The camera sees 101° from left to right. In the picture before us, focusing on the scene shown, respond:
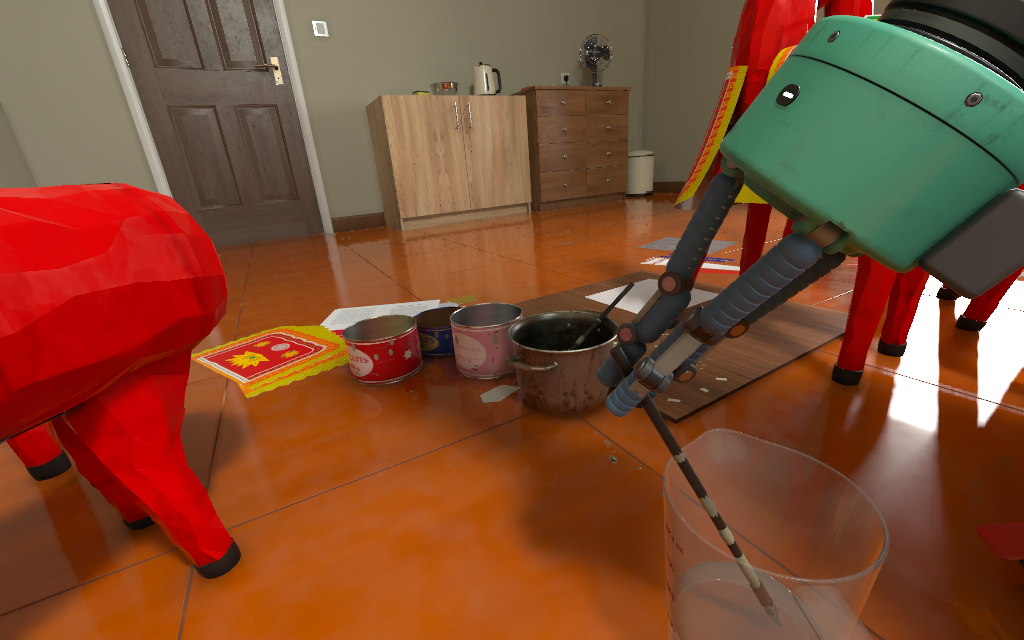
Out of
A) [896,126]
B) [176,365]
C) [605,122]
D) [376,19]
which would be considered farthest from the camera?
[605,122]

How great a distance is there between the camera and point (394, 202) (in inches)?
110.08

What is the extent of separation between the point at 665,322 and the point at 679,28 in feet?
14.030

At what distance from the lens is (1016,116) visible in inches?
5.23

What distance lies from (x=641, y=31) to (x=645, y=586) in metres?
4.564

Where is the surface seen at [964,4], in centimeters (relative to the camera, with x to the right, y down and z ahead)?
(15.0, -10.5, 14.1)

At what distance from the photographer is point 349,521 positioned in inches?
18.25

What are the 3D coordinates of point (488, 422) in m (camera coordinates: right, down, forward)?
(-0.034, 0.150, 0.623)

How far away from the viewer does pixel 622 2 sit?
3637 mm

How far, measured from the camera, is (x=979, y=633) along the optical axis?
314mm

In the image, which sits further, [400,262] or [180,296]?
[400,262]

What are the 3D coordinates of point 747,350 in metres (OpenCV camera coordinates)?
(0.422, 0.055, 0.762)

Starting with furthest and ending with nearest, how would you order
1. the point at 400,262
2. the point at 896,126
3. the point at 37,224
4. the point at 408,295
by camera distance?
the point at 400,262, the point at 408,295, the point at 37,224, the point at 896,126

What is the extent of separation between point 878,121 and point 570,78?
156.89 inches

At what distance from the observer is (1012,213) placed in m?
0.148

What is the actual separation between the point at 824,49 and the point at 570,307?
90.3 cm

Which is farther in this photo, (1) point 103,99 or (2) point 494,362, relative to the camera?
(1) point 103,99

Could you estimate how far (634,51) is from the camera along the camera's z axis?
3824 millimetres

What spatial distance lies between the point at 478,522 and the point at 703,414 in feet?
1.154

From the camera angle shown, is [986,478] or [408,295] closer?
[986,478]

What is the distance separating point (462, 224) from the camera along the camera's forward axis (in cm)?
288.9

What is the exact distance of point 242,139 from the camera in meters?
2.625

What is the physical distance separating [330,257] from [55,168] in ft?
5.426
